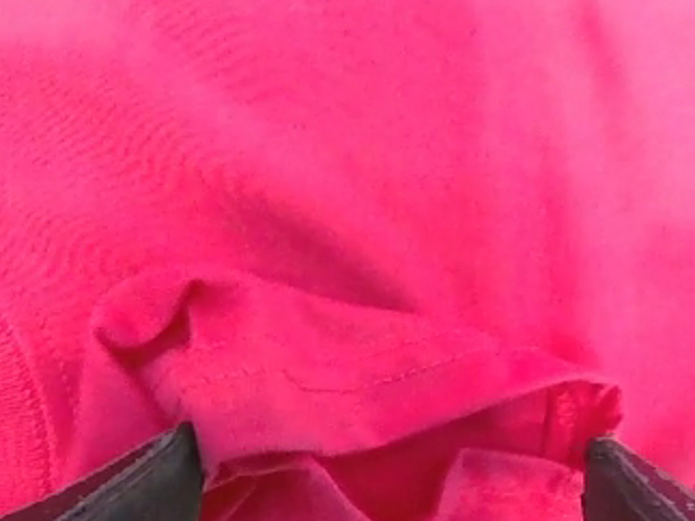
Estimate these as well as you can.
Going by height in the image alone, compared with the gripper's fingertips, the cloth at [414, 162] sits higher.
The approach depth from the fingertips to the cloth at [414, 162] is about 0.077 m.
